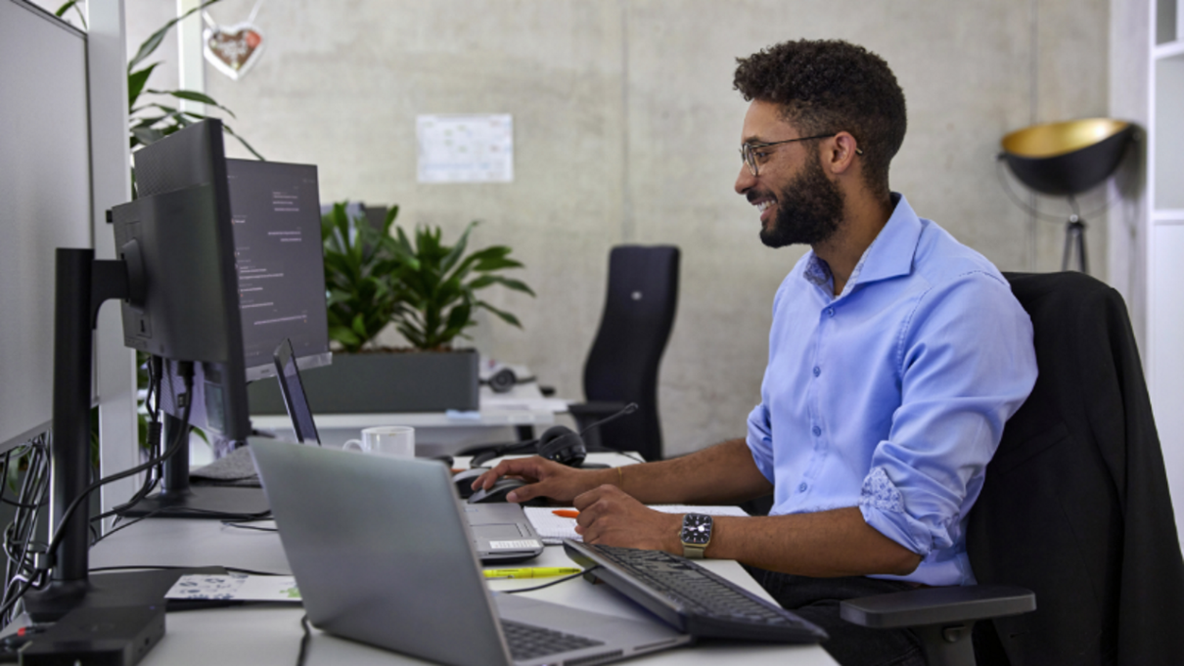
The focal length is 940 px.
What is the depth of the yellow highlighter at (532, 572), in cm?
109.9
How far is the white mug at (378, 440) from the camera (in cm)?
153.4
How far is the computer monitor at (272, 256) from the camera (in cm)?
154.8
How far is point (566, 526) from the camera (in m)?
1.358
